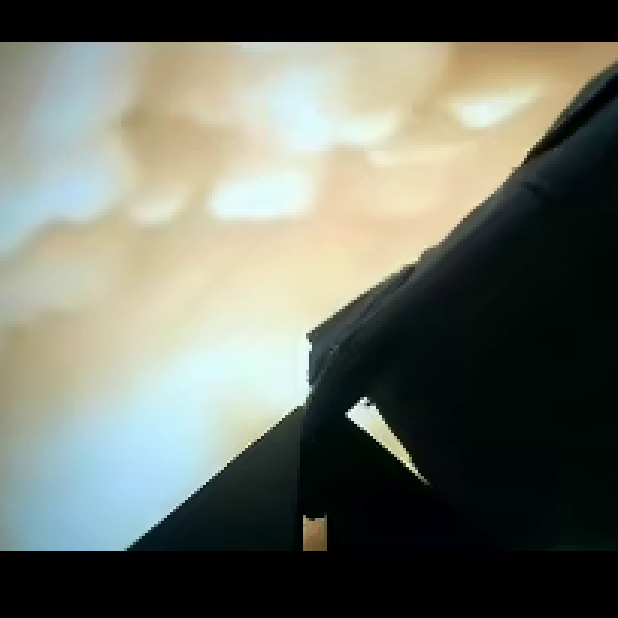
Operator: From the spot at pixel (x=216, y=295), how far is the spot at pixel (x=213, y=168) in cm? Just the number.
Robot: 5.9
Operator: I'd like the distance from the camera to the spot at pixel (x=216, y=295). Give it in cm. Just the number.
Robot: 33.7
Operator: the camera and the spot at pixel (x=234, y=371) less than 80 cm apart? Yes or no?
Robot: yes
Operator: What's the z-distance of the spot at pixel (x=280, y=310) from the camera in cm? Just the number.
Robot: 33.3
